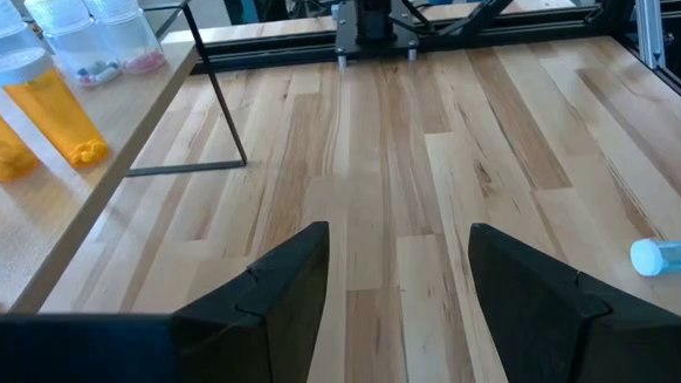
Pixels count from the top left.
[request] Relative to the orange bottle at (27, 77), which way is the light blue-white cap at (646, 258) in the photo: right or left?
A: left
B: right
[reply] B
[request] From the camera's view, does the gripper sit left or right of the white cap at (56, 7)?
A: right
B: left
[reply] A
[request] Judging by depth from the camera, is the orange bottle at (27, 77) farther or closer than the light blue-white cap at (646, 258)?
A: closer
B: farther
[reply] A
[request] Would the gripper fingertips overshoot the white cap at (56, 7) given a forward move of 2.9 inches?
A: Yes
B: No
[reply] B
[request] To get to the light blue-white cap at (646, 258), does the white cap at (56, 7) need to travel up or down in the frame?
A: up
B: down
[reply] B
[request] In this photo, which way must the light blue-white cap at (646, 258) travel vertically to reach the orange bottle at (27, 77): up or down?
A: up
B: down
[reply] A
